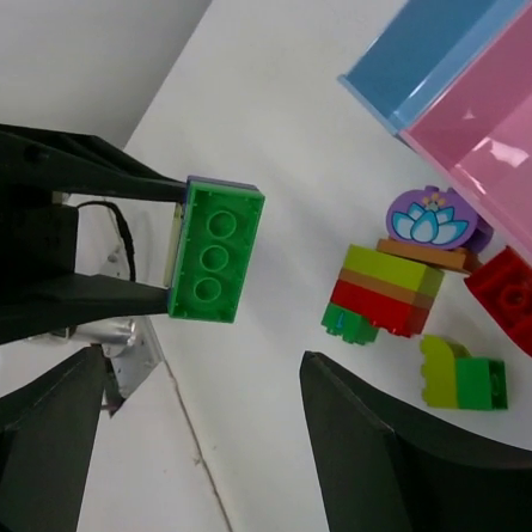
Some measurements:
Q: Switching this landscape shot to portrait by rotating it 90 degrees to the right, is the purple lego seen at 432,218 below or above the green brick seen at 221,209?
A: below
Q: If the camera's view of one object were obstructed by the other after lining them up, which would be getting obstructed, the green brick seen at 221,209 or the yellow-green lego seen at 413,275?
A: the yellow-green lego
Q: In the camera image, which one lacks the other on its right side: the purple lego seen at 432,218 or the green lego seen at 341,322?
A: the purple lego
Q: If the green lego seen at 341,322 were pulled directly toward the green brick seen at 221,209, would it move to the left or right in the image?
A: left
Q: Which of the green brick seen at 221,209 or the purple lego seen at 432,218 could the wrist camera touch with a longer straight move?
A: the purple lego
